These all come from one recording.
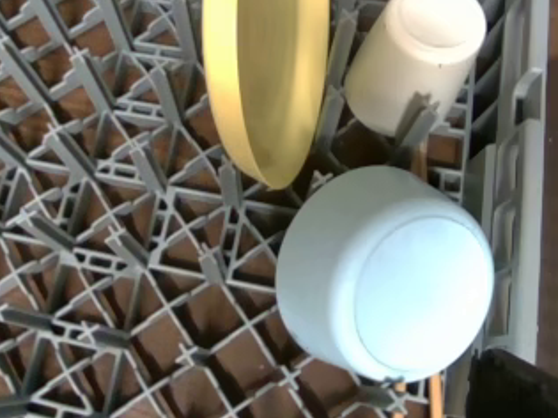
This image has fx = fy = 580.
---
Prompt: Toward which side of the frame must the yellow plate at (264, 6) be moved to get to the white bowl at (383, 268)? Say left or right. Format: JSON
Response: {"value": "right"}

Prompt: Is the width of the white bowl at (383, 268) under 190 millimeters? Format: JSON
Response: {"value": true}

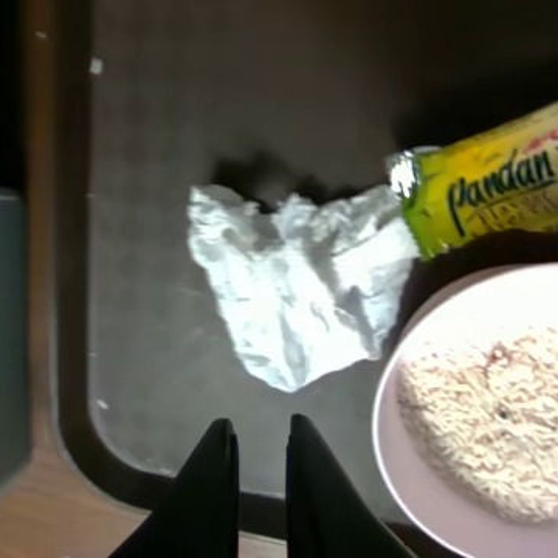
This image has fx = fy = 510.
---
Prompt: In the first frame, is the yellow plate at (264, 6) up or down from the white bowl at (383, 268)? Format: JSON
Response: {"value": "up"}

